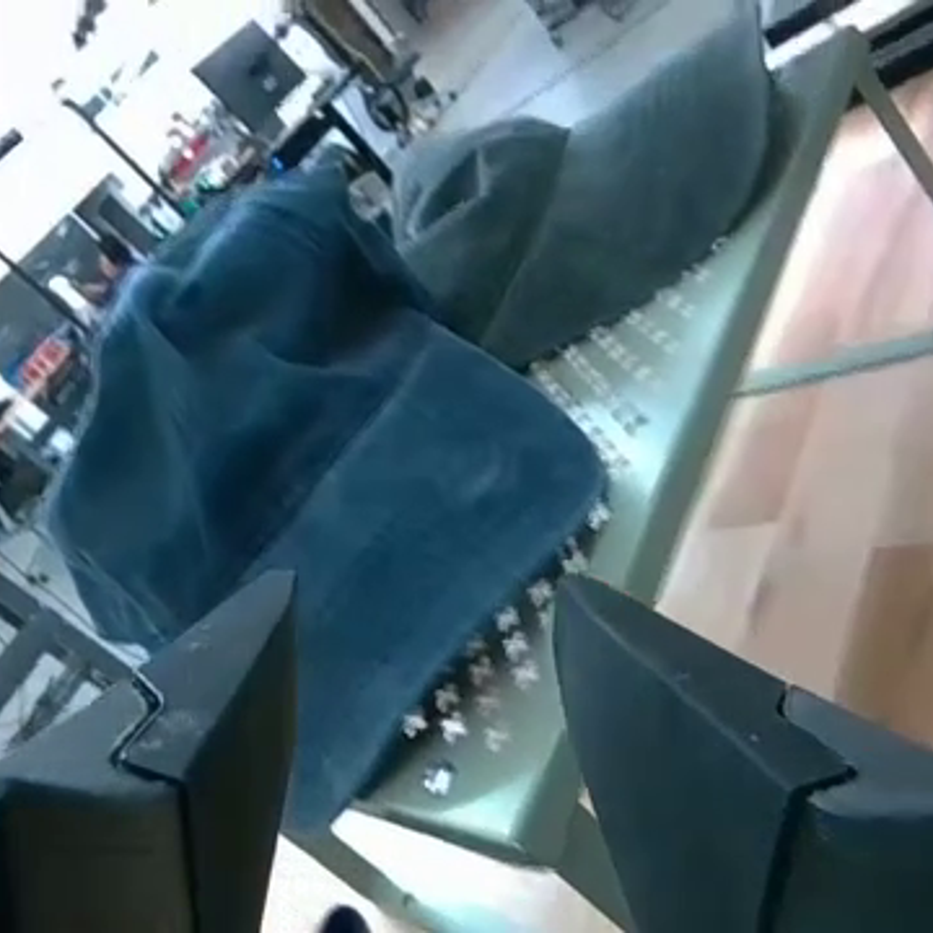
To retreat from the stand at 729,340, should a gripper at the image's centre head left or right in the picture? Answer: left
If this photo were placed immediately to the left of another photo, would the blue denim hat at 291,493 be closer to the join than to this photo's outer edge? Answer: no
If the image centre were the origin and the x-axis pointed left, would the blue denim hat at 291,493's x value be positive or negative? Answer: positive
